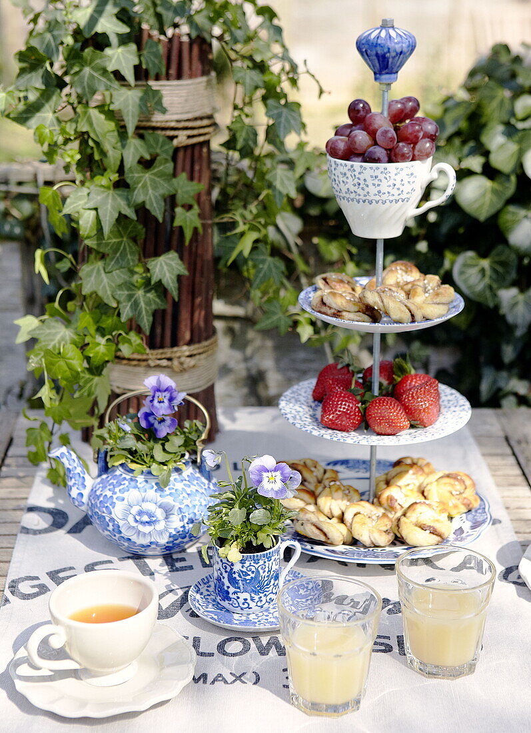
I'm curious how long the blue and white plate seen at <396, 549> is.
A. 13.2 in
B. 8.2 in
B.
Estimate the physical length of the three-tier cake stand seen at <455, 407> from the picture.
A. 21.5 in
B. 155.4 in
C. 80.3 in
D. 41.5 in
A.
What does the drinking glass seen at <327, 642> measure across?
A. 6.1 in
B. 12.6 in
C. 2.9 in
C.
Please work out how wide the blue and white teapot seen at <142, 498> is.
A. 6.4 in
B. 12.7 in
A.
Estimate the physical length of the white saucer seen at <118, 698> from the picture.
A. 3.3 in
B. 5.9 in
B.
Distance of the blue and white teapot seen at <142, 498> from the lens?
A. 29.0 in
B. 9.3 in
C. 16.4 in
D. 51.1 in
D.
